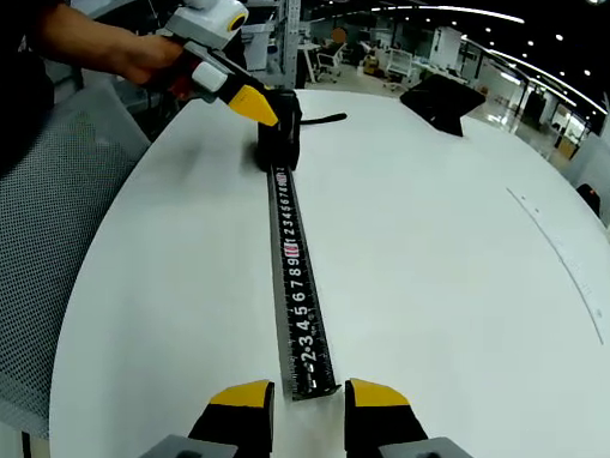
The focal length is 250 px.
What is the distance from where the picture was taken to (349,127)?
39.0 cm

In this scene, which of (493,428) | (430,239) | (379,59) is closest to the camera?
(493,428)

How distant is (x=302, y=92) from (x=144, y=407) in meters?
0.62

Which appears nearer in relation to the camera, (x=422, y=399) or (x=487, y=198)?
(x=422, y=399)

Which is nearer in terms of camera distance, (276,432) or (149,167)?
(276,432)

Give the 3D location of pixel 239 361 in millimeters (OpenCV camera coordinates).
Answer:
(-39, 77, 131)

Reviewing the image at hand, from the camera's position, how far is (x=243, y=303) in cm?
15.9

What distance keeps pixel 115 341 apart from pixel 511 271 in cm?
35.3

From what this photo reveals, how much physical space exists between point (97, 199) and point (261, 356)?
0.934 feet

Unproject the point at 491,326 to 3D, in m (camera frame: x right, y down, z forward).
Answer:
(0.151, 0.074, 0.153)

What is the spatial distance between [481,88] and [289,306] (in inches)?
216.43

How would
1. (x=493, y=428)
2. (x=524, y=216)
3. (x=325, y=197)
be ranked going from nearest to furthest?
1. (x=493, y=428)
2. (x=325, y=197)
3. (x=524, y=216)

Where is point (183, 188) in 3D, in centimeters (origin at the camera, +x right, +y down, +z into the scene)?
(-12.7, -4.5, 24.6)

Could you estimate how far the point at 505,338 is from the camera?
0.14 metres

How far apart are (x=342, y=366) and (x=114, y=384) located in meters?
0.15

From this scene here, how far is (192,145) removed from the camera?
0.32 m

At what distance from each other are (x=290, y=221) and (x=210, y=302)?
8.8cm

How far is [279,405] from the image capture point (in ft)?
0.37

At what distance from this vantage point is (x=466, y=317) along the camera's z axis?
0.16 meters

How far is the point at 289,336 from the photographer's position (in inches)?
5.16

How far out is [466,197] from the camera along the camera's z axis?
0.28 metres

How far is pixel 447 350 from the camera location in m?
0.14

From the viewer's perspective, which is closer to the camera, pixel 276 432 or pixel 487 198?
pixel 276 432
